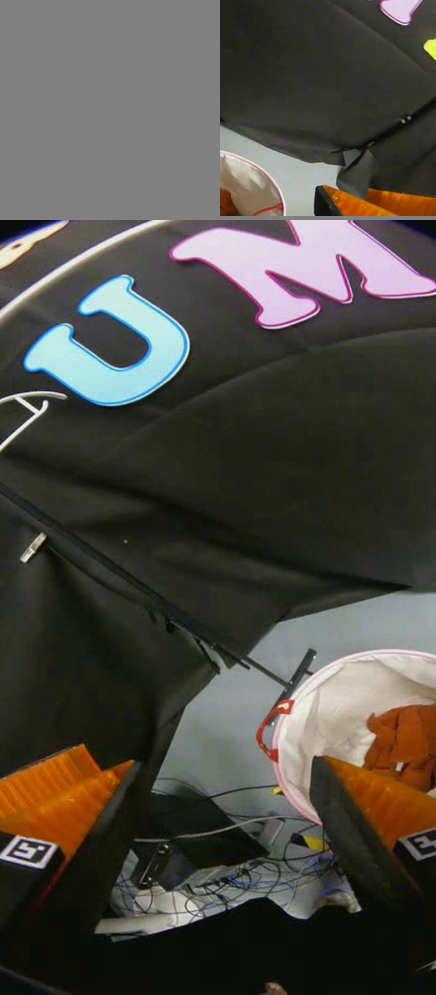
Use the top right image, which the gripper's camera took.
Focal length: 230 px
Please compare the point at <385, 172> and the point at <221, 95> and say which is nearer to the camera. the point at <221, 95>
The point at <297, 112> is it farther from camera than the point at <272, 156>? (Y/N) N
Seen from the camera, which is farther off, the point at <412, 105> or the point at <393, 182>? the point at <393, 182>
